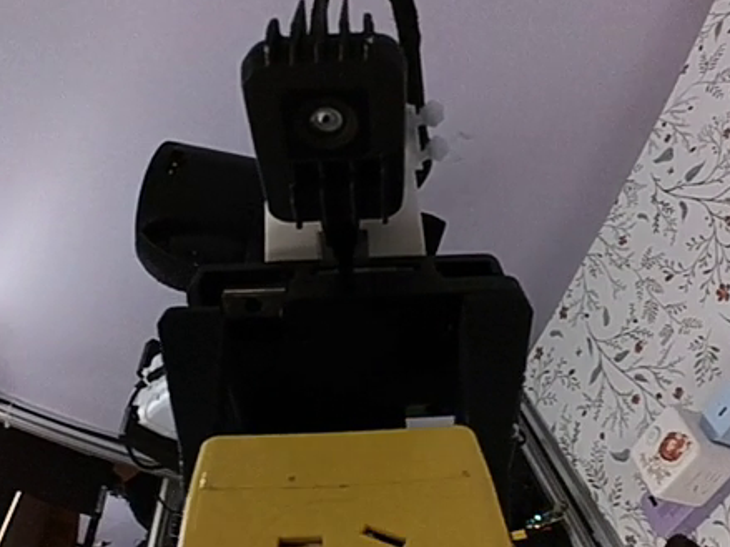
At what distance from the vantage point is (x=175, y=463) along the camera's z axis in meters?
0.452

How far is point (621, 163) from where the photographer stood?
0.693 m

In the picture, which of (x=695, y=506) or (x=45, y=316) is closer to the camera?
(x=695, y=506)

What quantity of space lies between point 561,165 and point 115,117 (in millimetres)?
549

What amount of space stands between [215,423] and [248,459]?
39 millimetres

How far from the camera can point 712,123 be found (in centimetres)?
52.8

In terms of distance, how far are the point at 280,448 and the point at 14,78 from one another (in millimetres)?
672

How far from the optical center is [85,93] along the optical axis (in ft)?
1.938

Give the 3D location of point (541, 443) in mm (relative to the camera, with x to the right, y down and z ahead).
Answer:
(211, 205, 642)

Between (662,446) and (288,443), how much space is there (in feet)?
1.175

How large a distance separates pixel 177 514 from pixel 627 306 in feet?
2.599

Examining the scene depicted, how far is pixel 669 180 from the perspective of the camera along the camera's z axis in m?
0.575

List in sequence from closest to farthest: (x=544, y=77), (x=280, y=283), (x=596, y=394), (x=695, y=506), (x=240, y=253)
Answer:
(x=280, y=283)
(x=240, y=253)
(x=695, y=506)
(x=596, y=394)
(x=544, y=77)

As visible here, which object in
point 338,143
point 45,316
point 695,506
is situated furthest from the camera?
point 45,316

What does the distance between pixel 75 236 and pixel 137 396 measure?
0.311 meters

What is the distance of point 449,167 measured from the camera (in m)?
0.673

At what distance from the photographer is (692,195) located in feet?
1.746

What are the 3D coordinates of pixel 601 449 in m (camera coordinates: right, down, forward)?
(0.246, 0.186, 0.540)

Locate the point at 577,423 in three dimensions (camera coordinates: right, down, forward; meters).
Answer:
(0.238, 0.169, 0.593)

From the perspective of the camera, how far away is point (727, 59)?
1.729 ft

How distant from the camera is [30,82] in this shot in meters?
0.575

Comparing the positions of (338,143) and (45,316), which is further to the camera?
(45,316)

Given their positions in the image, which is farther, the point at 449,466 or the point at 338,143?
the point at 338,143
